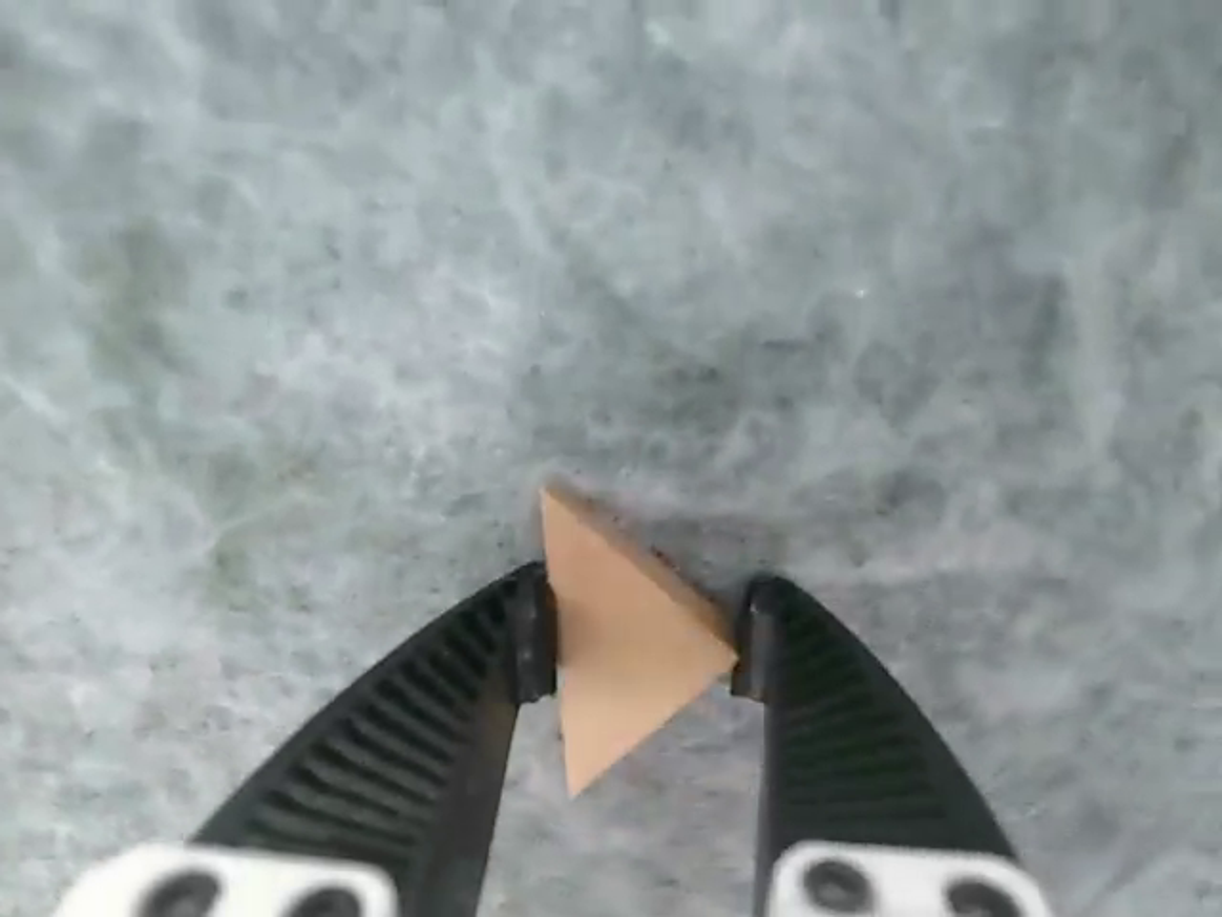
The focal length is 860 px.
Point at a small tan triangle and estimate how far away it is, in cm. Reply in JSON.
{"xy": [621, 660], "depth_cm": 11.6}
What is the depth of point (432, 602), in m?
0.12
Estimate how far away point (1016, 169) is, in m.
0.10
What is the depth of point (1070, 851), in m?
0.14
